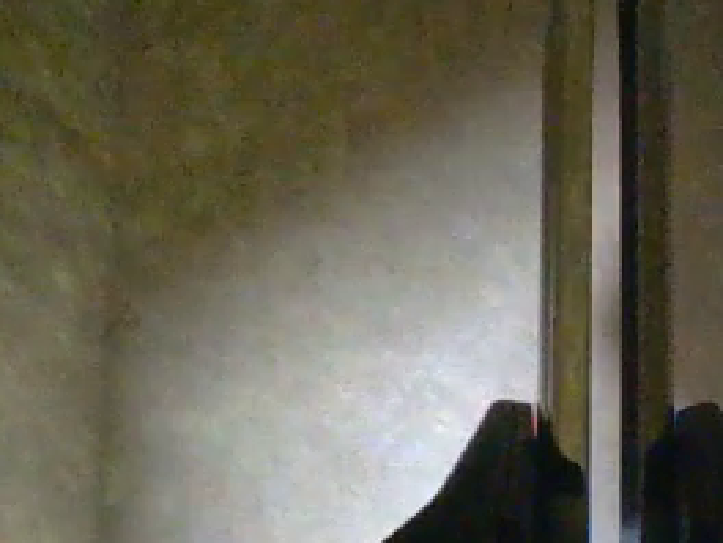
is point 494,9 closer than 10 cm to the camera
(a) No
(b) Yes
a
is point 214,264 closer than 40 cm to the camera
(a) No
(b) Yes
b
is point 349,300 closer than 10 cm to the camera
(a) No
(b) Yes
a
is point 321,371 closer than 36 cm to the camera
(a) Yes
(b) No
a
